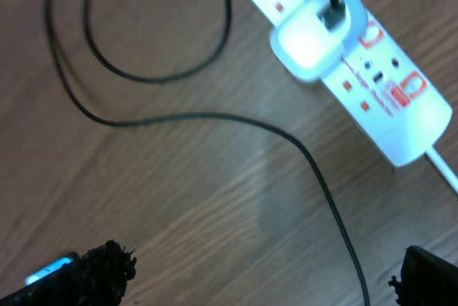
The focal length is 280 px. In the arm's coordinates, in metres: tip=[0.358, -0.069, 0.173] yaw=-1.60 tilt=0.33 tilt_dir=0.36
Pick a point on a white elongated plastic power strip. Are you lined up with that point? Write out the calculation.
White elongated plastic power strip: at (378, 100)
Where the gripper would land: (291, 168)
Offset right in the image ≈ 0.070 m
Offset up in the image ≈ 0.063 m
Image right, in the arm's axes = (cos(yaw), sin(yaw)) = (cos(-1.60), sin(-1.60)) = (-0.029, -1.000)
Image up, in the arm's axes = (-sin(yaw), cos(yaw)) = (1.000, -0.029)
Move = offset right × image right + offset up × image up = 0.070 × (-0.029, -1.000) + 0.063 × (1.000, -0.029) = (0.061, -0.072) m
Goal = tip + move = (0.358, -0.069) + (0.061, -0.072) = (0.419, -0.141) m
Length of the move = √(0.061² + (-0.072)²) = 0.094 m
Lined up (within 0.02 m)? 0.094 ≥ 0.02, so no
